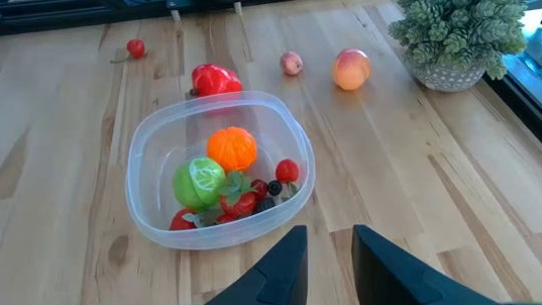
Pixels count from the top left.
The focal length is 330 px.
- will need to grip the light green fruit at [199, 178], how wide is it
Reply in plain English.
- For the light green fruit at [199, 178], the width is 0.044 m.
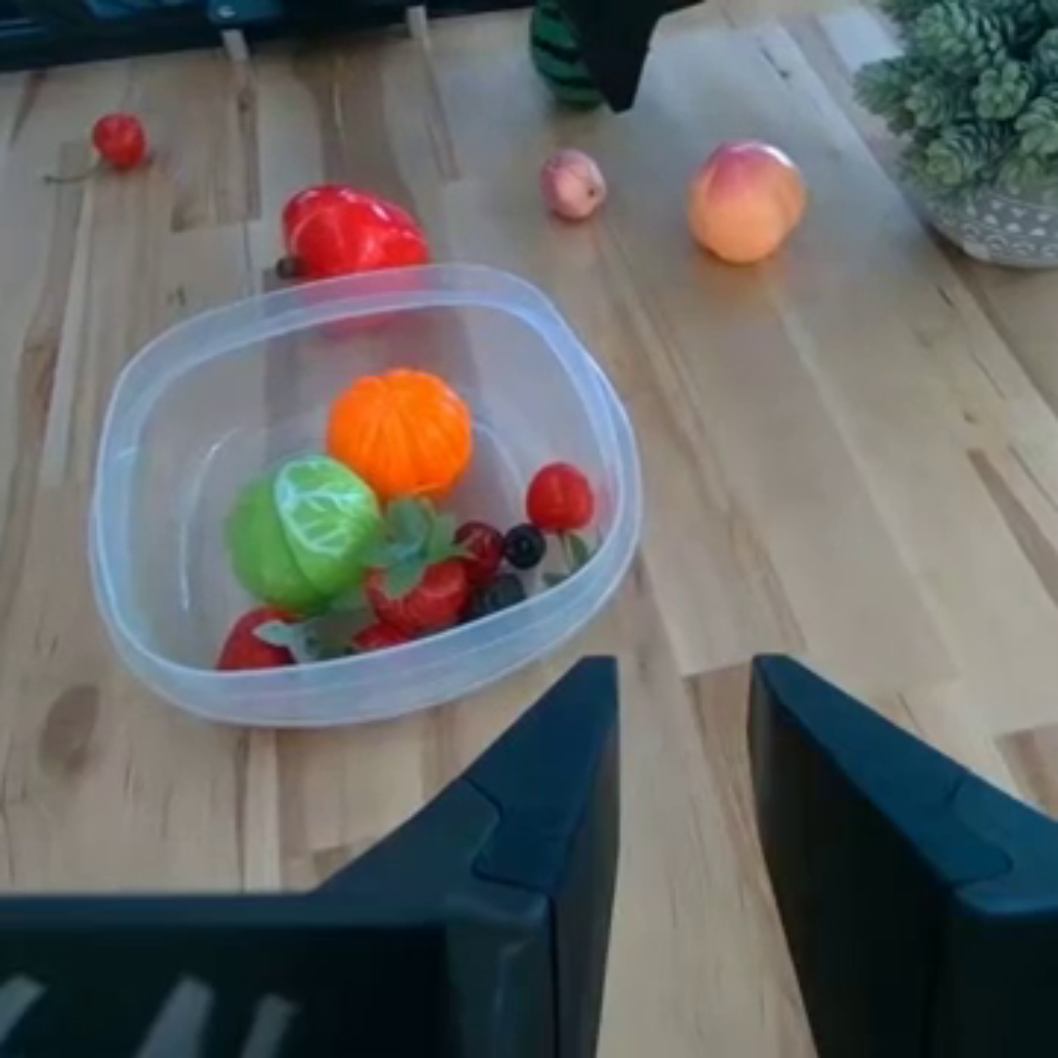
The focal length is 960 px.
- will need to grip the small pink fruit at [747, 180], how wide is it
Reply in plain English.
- For the small pink fruit at [747, 180], the width is 0.052 m.
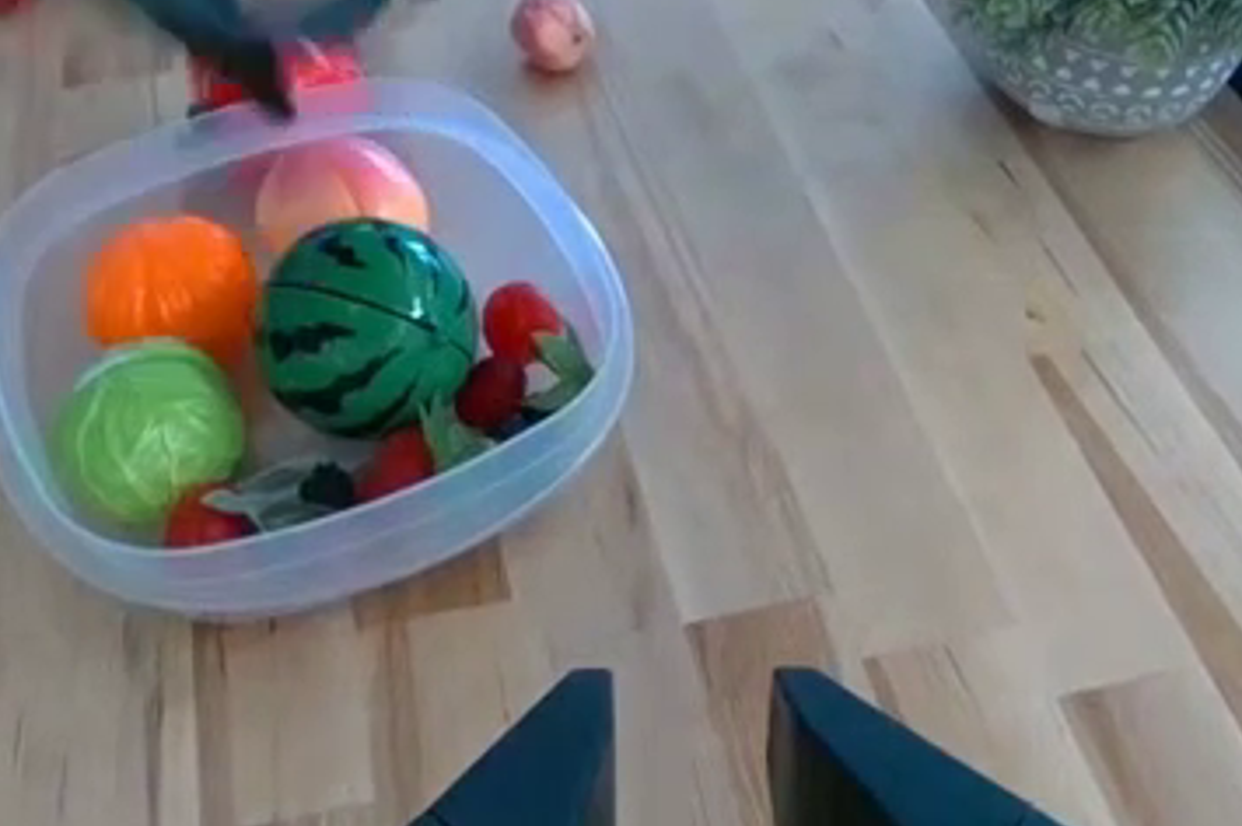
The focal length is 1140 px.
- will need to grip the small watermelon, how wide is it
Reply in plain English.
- For the small watermelon, the width is 0.058 m.
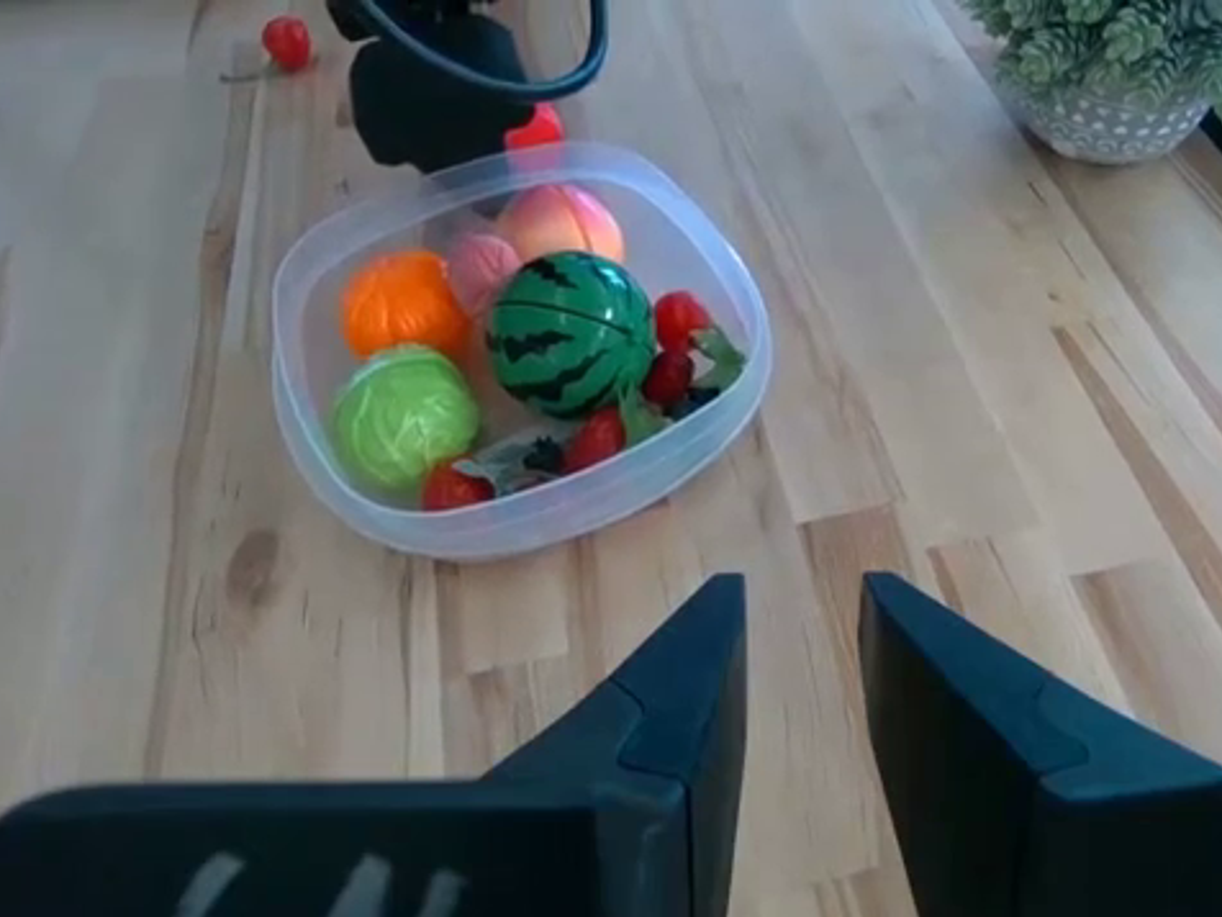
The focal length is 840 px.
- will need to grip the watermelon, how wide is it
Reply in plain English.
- For the watermelon, the width is 0.056 m.
